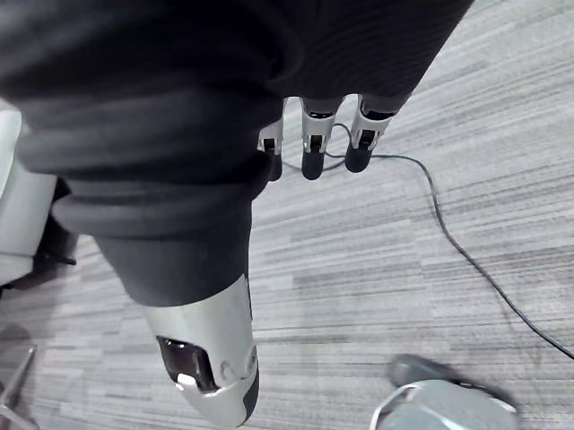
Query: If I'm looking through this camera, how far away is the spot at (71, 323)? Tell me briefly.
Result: Its depth is about 104.5 centimeters.
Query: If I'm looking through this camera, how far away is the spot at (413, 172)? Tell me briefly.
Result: Its depth is about 64.1 centimeters.
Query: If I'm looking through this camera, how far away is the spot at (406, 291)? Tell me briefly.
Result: Its depth is about 57.0 centimeters.
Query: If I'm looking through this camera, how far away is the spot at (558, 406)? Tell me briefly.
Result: Its depth is about 42.1 centimeters.
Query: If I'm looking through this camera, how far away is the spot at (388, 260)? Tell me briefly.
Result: Its depth is about 60.5 centimeters.
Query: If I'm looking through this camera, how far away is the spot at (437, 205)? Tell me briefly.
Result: Its depth is about 59.5 centimeters.
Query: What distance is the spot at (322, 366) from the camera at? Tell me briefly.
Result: Approximately 59.8 centimeters.
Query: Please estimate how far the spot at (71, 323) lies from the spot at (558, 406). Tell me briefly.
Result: I get 140.8 centimeters.
